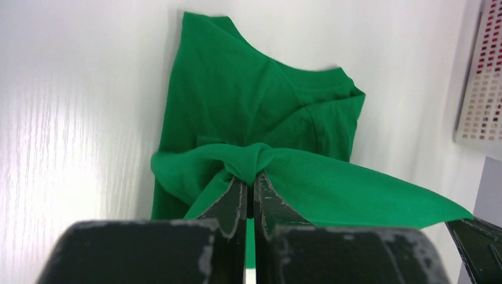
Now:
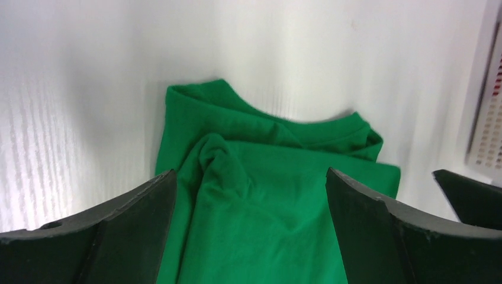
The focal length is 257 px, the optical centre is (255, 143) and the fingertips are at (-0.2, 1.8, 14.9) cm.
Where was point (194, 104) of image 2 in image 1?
[209, 25]
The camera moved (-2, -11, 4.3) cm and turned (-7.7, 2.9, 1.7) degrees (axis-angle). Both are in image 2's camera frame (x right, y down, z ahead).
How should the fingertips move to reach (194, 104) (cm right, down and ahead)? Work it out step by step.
Match in image 1: (209, 25)
Lens distortion: small
Without the rotation = (209, 25) rotated by (7.7, -2.9, -1.7) degrees = (187, -20)
Parallax in y = -20 - 104 = -124 px
Pixels from centre = -20 - 143 = -163 px
Depth = (focal length · move down - pixels from centre · move ahead) / parallax = (257 · (-11) - (-163) · 4.3) / (-124) = (-2827 - (-700.9)) / (-124) = -2126.1 / (-124) = 17.1 cm
Right of the camera = (x - centre x) · depth / focal length = (194 - 255) · 17.1 / 257 = -4.1 cm
Down from the camera = (y - centre y) · depth / focal length = (104 - 143) · 17.1 / 257 = -2.6 cm
Offset = (right, down, depth) - fingertips = (-4.1, -2.6, 17.1) - (-0.2, 1.8, 14.9) = (-3.9, -4.4, 2.2) cm
Would the fingertips close on that exact spot? no
